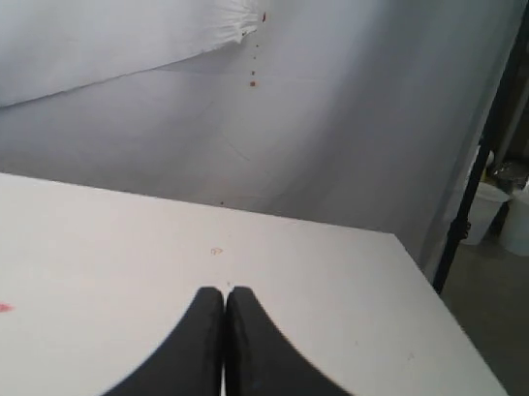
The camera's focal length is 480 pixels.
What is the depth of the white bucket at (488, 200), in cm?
260.8
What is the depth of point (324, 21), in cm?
88.5
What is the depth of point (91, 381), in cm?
38.4
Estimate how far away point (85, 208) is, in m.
0.650
